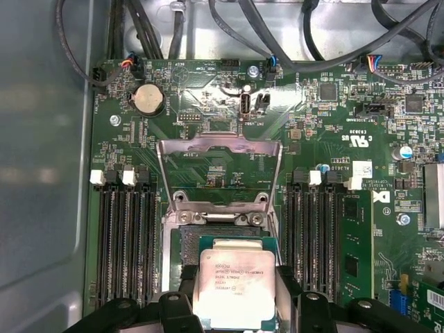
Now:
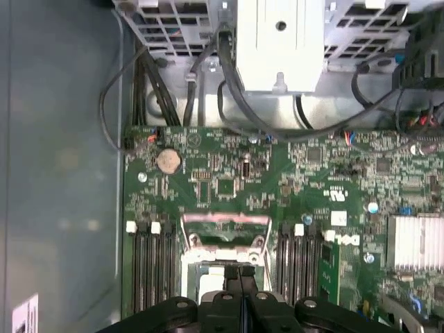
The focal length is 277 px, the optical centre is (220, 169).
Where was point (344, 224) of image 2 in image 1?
[369, 176]
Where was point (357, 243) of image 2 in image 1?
[387, 201]
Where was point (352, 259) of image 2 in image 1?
[382, 221]
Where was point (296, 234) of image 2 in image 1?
[311, 183]
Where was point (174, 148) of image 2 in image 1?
[156, 84]
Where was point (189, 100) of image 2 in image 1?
[175, 35]
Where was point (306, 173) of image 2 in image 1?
[320, 114]
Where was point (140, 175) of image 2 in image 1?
[113, 117]
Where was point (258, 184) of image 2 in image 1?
[260, 126]
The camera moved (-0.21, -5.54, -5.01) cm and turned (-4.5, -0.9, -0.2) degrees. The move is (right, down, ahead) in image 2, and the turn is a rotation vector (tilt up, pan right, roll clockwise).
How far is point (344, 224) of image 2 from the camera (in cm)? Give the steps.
Same point in image 1: (369, 176)
Lens distortion: small
With the camera's turn undone = (369, 176) rotated by (4.5, 0.9, 0.2) degrees = (375, 155)
Parallax in y = 155 - 224 = -69 px
Pixels from centre = 155 - 169 = -14 px
Depth = (focal length * move down - pixels from centre * move ahead) / parallax = (277 * (-5.54) - (-14) * (-5.01)) / (-69) = (-1534.58 - 70.14) / (-69) = -1604.72 / (-69) = 23.3 cm
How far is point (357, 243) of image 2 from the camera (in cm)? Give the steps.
Same point in image 1: (387, 201)
Lens distortion: small
With the camera's turn undone = (387, 201) rotated by (4.5, 0.9, 0.2) degrees = (392, 180)
Parallax in y = 180 - 243 = -63 px
Pixels from centre = 180 - 169 = 11 px
Depth = (focal length * move down - pixels from centre * move ahead) / parallax = (277 * (-5.54) - 11 * (-5.01)) / (-63) = (-1534.58 - (-55.11)) / (-63) = -1479.47 / (-63) = 23.5 cm
